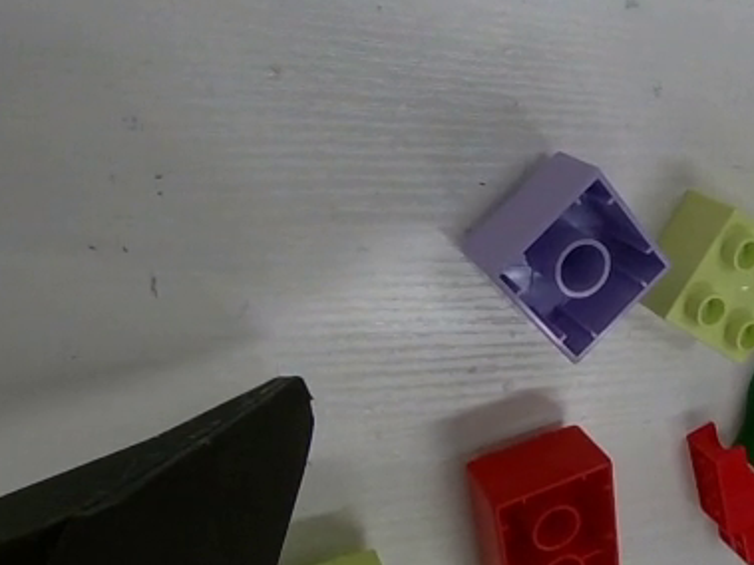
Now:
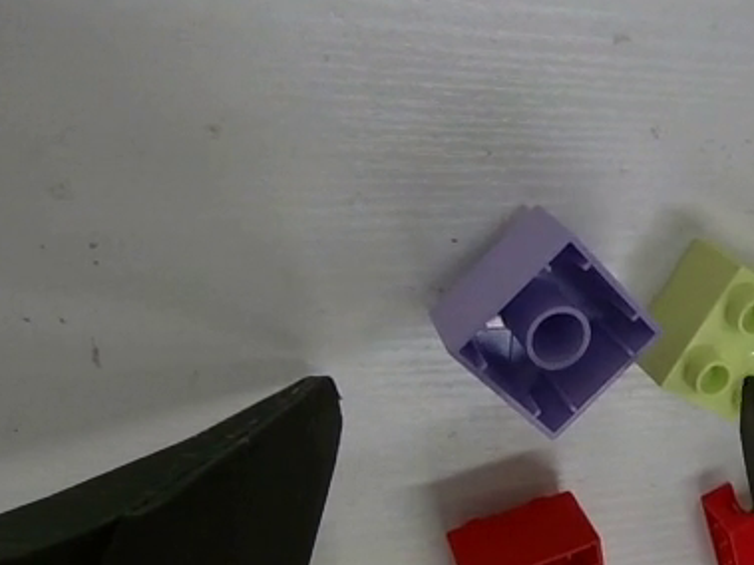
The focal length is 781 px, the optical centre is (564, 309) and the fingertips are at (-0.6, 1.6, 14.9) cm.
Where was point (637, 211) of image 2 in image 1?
[641, 163]
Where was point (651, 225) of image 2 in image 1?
[652, 176]
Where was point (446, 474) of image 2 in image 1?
[465, 410]
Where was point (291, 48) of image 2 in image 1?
out of view
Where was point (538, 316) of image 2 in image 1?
[566, 247]
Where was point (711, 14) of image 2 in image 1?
out of view
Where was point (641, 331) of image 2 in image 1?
[653, 264]
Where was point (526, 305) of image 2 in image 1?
[556, 236]
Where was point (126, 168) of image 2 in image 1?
[193, 103]
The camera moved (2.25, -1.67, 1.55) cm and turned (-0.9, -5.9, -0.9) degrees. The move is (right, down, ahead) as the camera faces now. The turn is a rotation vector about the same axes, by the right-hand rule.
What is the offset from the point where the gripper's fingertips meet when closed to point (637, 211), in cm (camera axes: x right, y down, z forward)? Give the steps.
In image 1: (641, 163)
Lens distortion: small
Without the rotation = (641, 163) rotated by (0.9, 5.9, 0.9) degrees = (726, 150)
Disparity in x = 726 − 637 = 89 px
Pixels from centre = 726 − 564 = 162 px
Depth = (focal length × move right − pixels from centre × move ahead) ÷ disparity = (781 × 2.25 − 162 × 1.55) ÷ 89 = (1757.25 − 251.1) ÷ 89 = 1506.15 ÷ 89 = 16.9 cm
Right of the camera = (x − centre x) × depth ÷ focal length = (637 − 564) × 16.9 ÷ 781 = 1.6 cm
Down from the camera = (y − centre y) × depth ÷ focal length = (211 − 309) × 16.9 ÷ 781 = -2.1 cm
From the fingertips = (right, down, depth) − fingertips = (1.6, -2.1, 16.9) − (-0.6, 1.6, 14.9) = (2.2, -3.7, 2.0) cm
Between the fingers? no
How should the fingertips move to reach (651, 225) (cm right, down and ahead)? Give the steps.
In image 1: (652, 176)
Lens distortion: small
Without the rotation = (652, 176) rotated by (0.9, 5.9, 0.9) degrees = (737, 163)
Disparity in x = 737 − 651 = 86 px
Pixels from centre = 737 − 564 = 173 px
Depth = (focal length × move right − pixels from centre × move ahead) ÷ disparity = (781 × 2.25 − 173 × 1.55) ÷ 86 = (1757.25 − 268.15) ÷ 86 = 1489.1 ÷ 86 = 17.3 cm
Right of the camera = (x − centre x) × depth ÷ focal length = (651 − 564) × 17.3 ÷ 781 = 1.9 cm
Down from the camera = (y − centre y) × depth ÷ focal length = (225 − 309) × 17.3 ÷ 781 = -1.9 cm
From the fingertips = (right, down, depth) − fingertips = (1.9, -1.9, 17.3) − (-0.6, 1.6, 14.9) = (2.5, -3.5, 2.4) cm
Between the fingers? no
